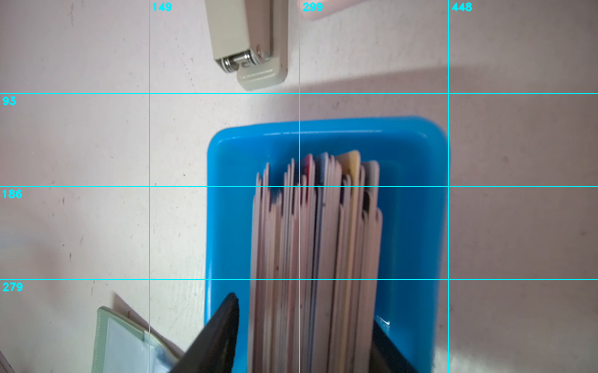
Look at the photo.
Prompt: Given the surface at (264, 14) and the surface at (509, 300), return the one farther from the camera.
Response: surface at (264, 14)

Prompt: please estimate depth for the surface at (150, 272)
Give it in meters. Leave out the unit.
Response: 0.185

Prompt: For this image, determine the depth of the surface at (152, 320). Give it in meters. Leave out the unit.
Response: 0.186

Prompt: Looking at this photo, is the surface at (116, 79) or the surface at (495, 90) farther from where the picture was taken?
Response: surface at (116, 79)

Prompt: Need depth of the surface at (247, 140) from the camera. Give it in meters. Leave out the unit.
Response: 0.094

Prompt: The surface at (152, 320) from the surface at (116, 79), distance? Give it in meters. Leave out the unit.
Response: 0.215

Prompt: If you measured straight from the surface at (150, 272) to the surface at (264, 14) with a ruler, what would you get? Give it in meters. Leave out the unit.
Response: 0.205

